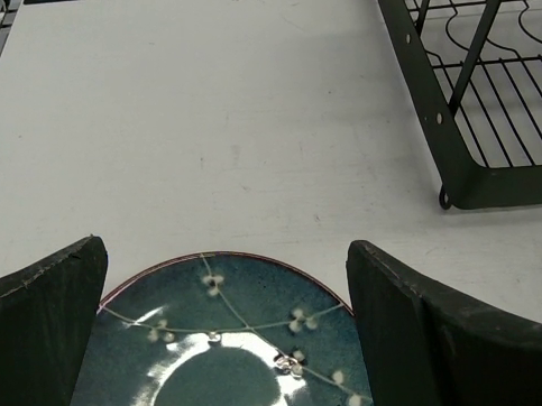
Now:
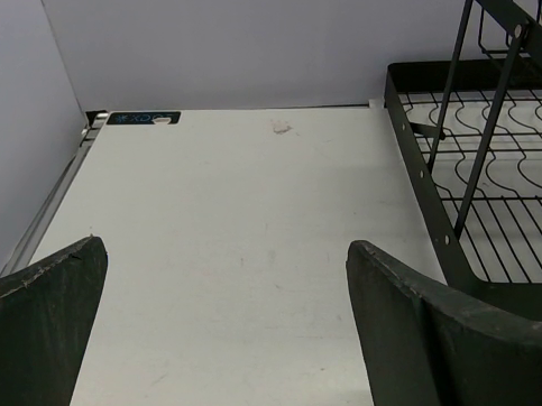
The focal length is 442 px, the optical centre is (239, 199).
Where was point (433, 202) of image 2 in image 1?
[423, 73]
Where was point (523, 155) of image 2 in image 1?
[525, 5]
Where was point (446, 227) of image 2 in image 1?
[438, 102]
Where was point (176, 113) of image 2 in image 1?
out of view
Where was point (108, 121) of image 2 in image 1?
[25, 0]
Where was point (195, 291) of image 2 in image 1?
[150, 201]
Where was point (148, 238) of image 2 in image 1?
[90, 143]
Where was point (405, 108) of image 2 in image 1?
out of view
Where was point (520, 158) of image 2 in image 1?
[521, 9]
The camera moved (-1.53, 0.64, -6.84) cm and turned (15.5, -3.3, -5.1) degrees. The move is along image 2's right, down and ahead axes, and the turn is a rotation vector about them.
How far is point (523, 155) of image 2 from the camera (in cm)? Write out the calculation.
In image 1: (525, 5)
Lens distortion: small
Corrected for the turn = (525, 5) rotated by (-15.5, 3.3, 5.1) degrees = (551, 156)
Parallax in x = 551 - 523 = 28 px
Pixels from centre = 551 - 239 = 312 px
Depth = (focal length * move right - pixels from centre * move ahead) / parallax = (442 * (-1.53) - 312 * (-6.84)) / 28 = (-676.26 - (-2134.08)) / 28 = 1457.82 / 28 = 52.1 cm
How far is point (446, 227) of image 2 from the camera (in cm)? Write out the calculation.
In image 1: (438, 102)
Lens distortion: small
Corrected for the turn = (438, 102) rotated by (-15.5, 3.3, 5.1) degrees = (468, 241)
Parallax in x = 468 - 446 = 22 px
Pixels from centre = 468 - 239 = 229 px
Depth = (focal length * move right - pixels from centre * move ahead) / parallax = (442 * (-1.53) - 229 * (-6.84)) / 22 = (-676.26 - (-1566.36)) / 22 = 890.1 / 22 = 40.5 cm
